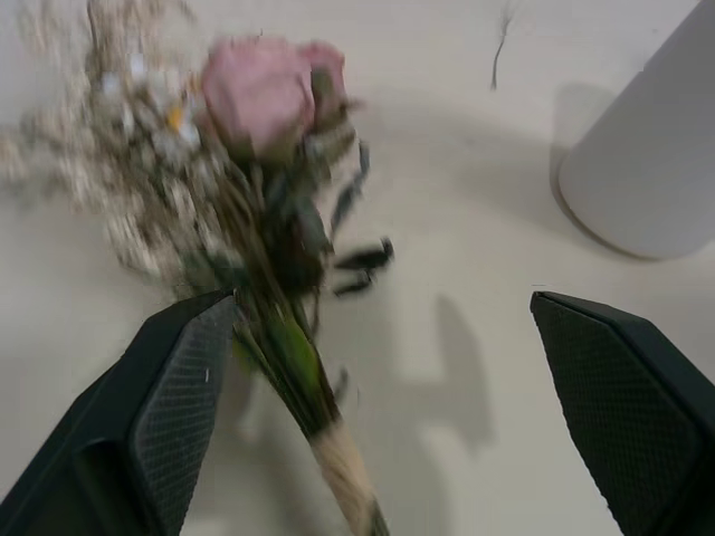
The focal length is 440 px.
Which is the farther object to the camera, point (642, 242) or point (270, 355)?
point (642, 242)

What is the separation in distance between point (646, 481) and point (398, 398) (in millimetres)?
94

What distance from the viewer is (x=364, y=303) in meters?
0.171

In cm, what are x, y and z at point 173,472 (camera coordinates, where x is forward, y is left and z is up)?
(6.7, 2.8, -3.1)

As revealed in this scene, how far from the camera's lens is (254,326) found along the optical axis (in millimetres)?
140

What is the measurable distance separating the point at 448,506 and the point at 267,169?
12.6 cm

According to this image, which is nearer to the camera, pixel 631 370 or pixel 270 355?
pixel 631 370

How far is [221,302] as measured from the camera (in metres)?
0.092

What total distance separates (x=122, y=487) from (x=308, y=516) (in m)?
0.085

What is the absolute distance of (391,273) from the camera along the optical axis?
183 mm

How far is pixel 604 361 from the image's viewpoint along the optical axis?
0.076m

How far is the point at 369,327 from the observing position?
0.548 feet

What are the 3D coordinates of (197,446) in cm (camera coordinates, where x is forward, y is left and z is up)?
(7.6, 2.8, -3.1)

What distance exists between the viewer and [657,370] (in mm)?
65

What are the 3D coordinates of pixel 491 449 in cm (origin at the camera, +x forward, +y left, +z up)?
(14.8, -4.5, -6.1)

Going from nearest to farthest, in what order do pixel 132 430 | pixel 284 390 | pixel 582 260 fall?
pixel 132 430 < pixel 284 390 < pixel 582 260

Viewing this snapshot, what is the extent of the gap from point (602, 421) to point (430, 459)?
0.257 feet

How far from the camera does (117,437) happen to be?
2.22 inches

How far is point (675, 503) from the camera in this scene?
0.060 meters

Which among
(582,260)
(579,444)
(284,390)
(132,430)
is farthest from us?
(582,260)

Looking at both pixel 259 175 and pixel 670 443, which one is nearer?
pixel 670 443

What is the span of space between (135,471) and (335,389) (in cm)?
9.6

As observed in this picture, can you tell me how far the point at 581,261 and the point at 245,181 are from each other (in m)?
0.155
